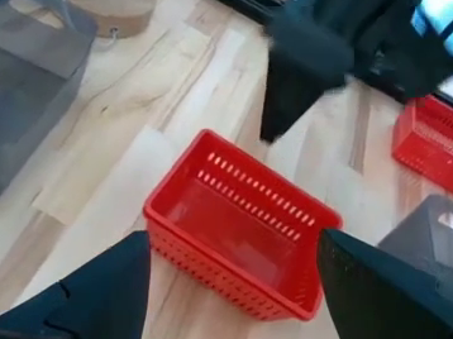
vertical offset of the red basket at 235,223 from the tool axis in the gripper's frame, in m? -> 0.120 metres down
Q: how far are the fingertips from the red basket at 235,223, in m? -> 0.289 metres
